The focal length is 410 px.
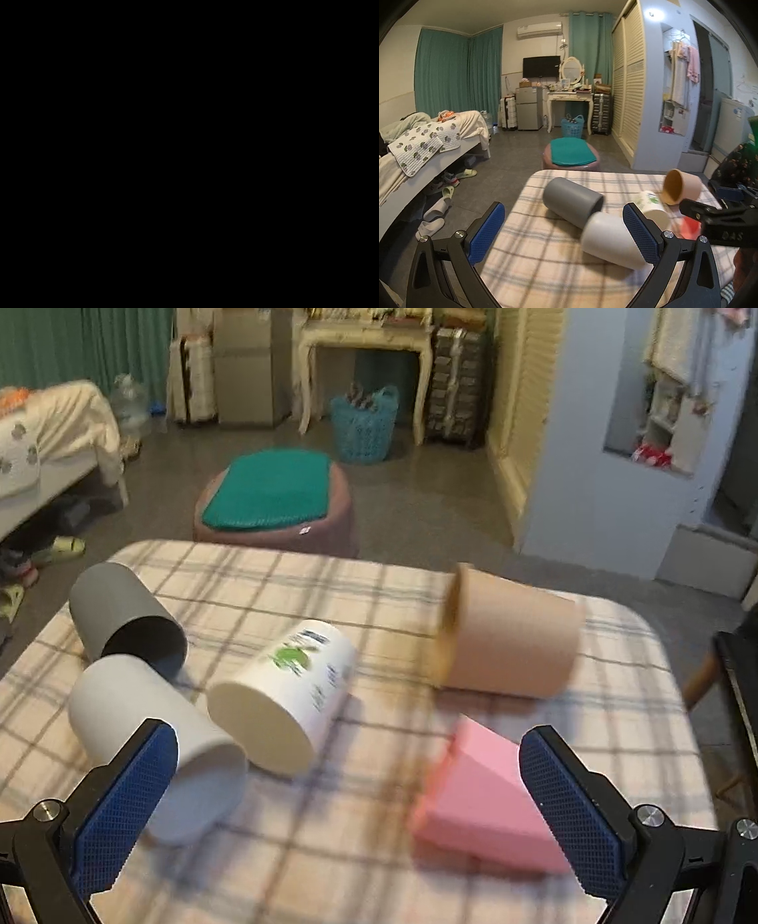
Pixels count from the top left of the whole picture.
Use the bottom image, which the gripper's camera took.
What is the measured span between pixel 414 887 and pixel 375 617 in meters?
0.219

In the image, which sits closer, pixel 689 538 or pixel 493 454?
pixel 689 538

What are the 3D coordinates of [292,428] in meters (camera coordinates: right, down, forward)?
(-0.532, -1.194, 2.395)

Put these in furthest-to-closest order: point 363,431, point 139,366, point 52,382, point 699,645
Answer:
point 139,366, point 52,382, point 363,431, point 699,645

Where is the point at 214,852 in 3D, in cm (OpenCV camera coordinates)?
(-9.0, 13.4, 19.1)

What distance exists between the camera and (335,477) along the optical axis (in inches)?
27.26

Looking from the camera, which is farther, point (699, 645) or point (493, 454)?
point (493, 454)

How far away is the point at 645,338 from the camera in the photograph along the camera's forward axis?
0.855 m

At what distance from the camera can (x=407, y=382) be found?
223.4 centimetres

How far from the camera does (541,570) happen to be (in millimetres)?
1372

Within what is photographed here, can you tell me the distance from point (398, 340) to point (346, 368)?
47.8cm

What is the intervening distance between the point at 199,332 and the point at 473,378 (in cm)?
187.3

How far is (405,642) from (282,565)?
0.494 ft

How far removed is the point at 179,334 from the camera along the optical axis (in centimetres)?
228.4

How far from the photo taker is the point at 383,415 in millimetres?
1799

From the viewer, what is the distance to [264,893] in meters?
0.178

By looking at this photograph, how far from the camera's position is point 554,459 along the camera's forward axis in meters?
1.159
